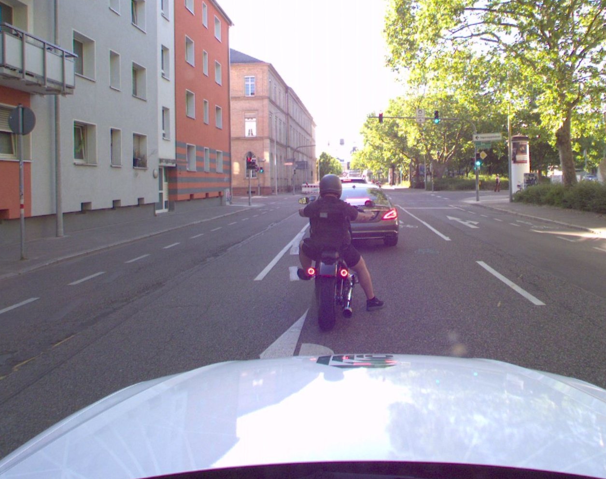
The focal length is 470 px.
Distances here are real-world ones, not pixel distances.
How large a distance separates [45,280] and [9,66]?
5183mm

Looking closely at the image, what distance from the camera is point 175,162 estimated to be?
21844 millimetres

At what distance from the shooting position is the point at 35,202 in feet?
43.4

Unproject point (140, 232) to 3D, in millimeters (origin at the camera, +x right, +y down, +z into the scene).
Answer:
(-5038, -330, 15462)

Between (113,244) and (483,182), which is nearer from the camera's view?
(113,244)

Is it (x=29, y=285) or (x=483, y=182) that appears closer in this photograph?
(x=29, y=285)

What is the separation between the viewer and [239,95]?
48022 millimetres

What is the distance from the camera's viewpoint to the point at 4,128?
12381 mm

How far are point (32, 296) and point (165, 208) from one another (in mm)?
15592

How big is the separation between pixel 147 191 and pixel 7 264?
32.7 feet

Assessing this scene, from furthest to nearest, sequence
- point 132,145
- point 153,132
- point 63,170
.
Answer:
point 153,132, point 132,145, point 63,170

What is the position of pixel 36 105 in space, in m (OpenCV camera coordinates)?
(-7.06, -3.62, 12.95)

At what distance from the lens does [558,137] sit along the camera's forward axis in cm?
1951

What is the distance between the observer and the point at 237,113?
48377mm

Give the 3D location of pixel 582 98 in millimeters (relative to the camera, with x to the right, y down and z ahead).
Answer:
(12589, -6220, 19257)

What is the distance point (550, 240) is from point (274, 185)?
42094 millimetres

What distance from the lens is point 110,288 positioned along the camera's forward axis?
7.60 meters

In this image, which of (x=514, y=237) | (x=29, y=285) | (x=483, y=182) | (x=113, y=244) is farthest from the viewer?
(x=483, y=182)

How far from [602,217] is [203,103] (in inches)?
811

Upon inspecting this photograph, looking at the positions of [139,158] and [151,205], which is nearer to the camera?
[139,158]

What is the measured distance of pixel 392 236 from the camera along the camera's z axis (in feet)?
34.2

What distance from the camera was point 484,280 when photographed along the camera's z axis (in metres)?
6.86

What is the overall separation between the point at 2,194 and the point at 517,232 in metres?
13.2
